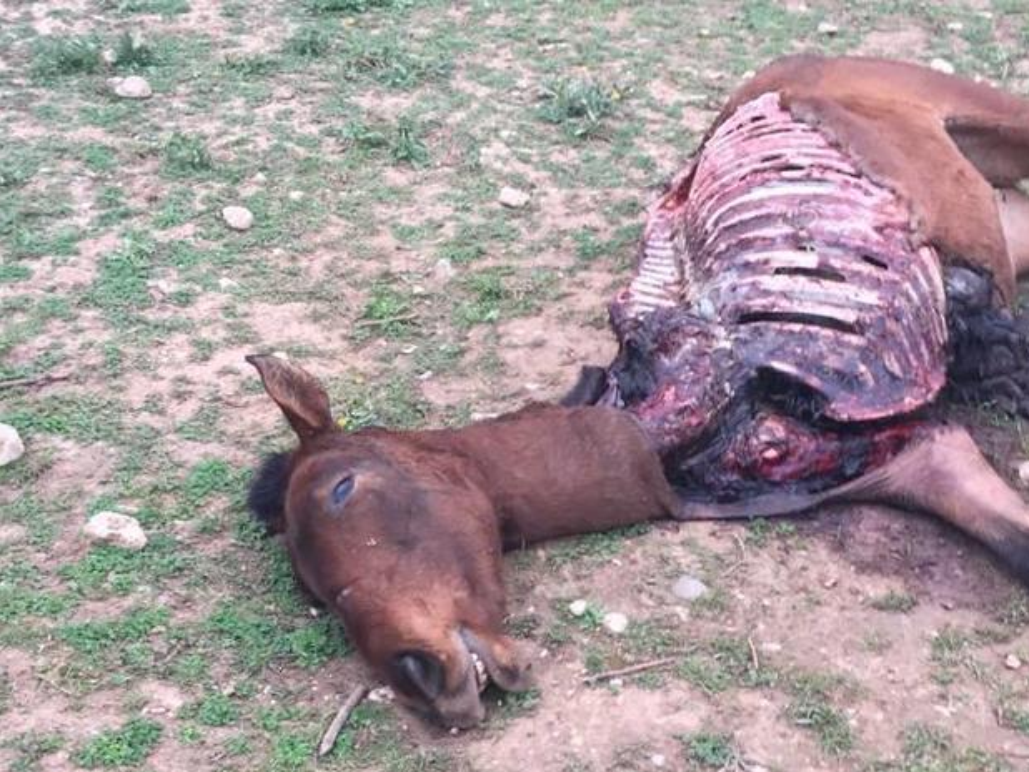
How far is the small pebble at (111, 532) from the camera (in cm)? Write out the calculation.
Edges: (85, 522), (148, 541)
Real size ≈ 17.0 cm
Size in pixels = √((148 − 85)² + (541 − 522)²) = 66 px
Focal length ≈ 1440 px
Depth = focal length × real size ÷ size in pixels = 1440 × 17.0 ÷ 66 = 370.9 cm
